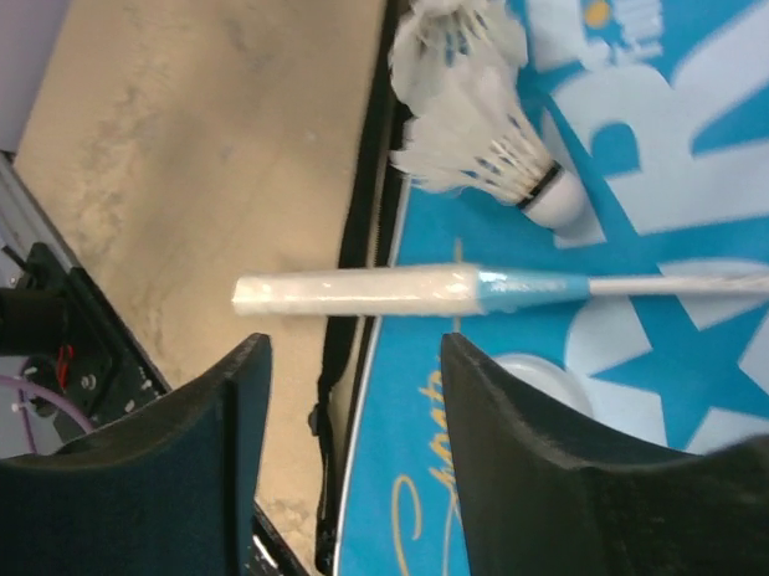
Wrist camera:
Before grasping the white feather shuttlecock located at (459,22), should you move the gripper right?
yes

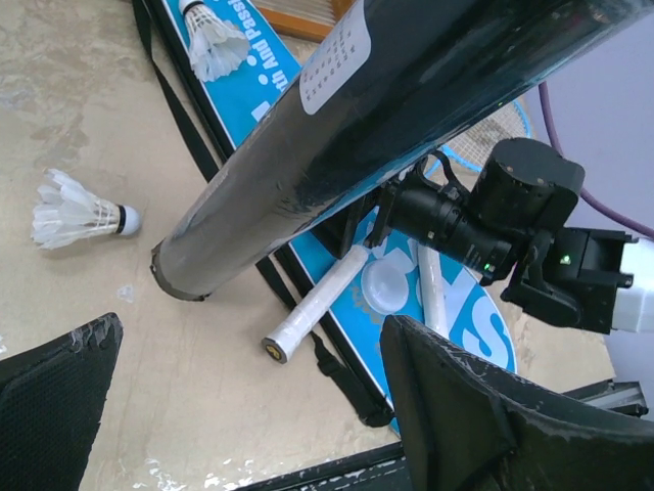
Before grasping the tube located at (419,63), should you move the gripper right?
yes

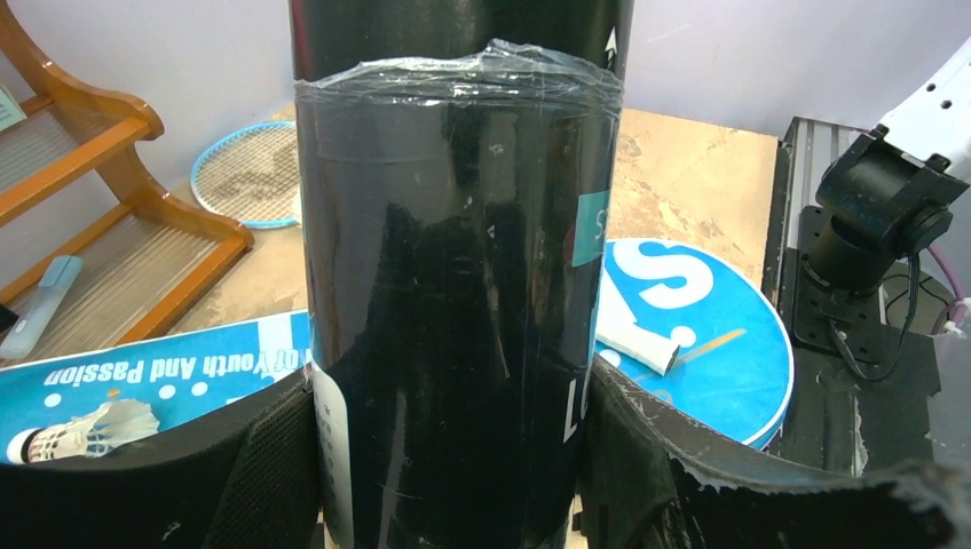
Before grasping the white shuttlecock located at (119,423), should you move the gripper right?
no

